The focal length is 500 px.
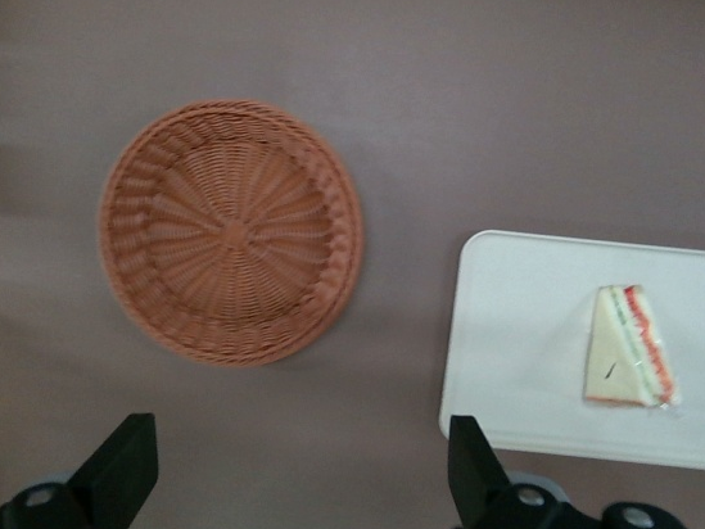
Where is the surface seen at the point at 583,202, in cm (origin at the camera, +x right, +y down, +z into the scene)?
(27.1, -7.3, 58.7)

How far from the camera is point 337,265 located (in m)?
0.57

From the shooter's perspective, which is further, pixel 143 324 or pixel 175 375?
pixel 175 375

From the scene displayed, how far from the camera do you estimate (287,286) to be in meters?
0.59

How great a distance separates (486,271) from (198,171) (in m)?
0.36

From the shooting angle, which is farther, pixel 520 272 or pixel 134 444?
pixel 520 272

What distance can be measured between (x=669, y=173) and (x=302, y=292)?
0.45 metres

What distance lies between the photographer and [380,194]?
1.934 feet

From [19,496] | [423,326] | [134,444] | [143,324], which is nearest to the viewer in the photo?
[19,496]

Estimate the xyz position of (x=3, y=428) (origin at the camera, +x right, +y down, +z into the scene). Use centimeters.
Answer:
(-45.2, 21.2, 63.3)

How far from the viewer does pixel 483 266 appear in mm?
596

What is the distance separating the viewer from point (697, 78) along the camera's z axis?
1.865ft

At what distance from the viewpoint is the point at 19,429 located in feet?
2.08

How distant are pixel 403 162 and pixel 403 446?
0.35 m

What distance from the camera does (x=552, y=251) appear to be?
59.3cm

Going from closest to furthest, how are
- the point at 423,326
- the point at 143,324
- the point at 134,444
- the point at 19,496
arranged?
the point at 19,496
the point at 134,444
the point at 143,324
the point at 423,326

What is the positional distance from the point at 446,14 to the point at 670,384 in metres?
0.47

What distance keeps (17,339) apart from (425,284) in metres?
0.52

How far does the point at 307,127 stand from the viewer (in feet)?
1.72

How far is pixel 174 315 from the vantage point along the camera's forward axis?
58.5cm

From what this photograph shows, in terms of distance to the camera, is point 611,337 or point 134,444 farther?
point 611,337

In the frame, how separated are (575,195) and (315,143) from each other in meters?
0.31

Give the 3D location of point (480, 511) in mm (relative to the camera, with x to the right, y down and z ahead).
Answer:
(30, 57, 115)
